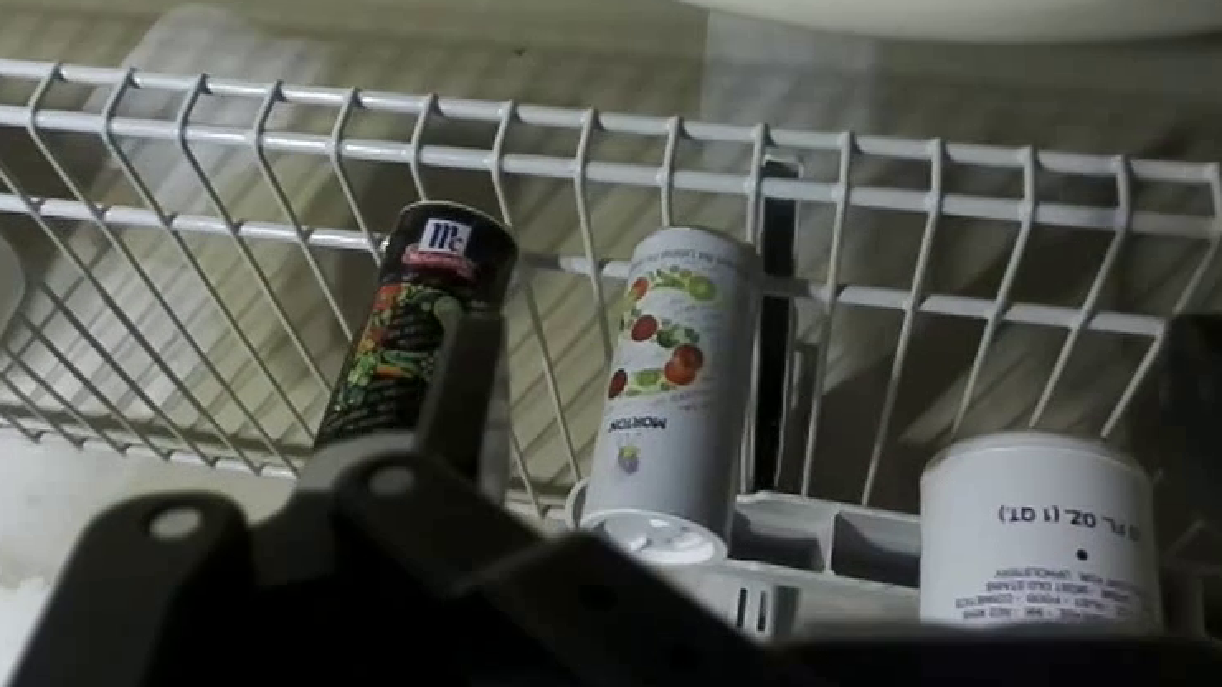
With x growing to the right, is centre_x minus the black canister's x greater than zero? yes
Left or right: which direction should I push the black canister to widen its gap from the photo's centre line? left
